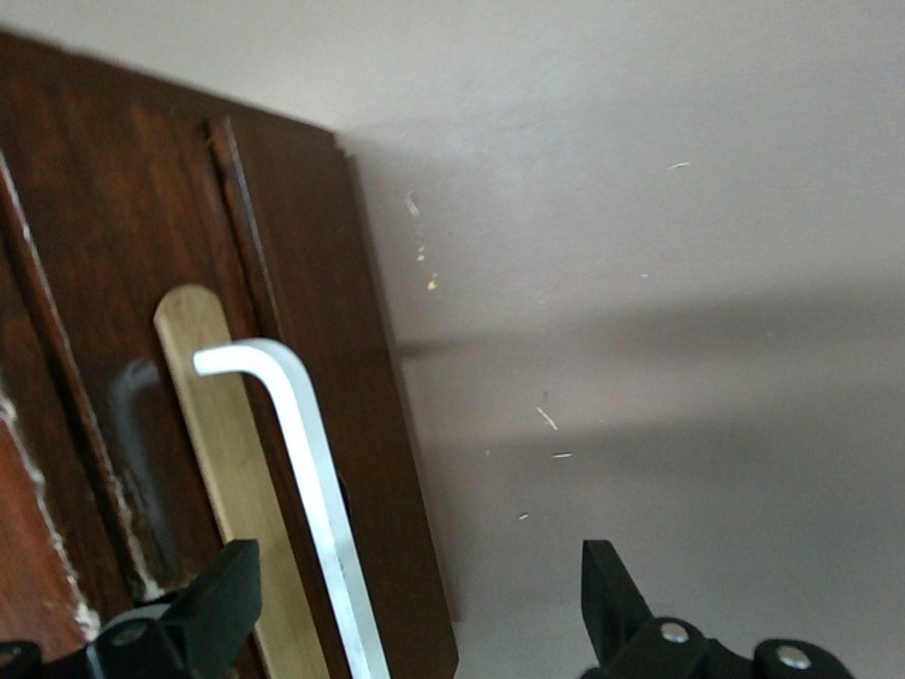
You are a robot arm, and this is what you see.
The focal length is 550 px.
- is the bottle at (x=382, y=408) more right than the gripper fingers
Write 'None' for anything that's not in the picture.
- None
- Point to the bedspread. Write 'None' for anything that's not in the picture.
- None
